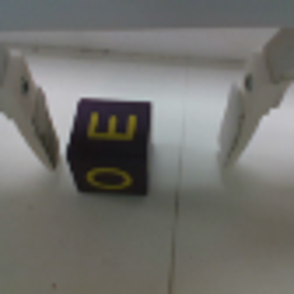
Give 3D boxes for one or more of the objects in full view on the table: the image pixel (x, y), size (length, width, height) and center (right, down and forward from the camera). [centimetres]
dark purple letter cube: [110, 138]; [3.6, 3.5, 3.5]; [-1.6, 0.1, 18.0] cm

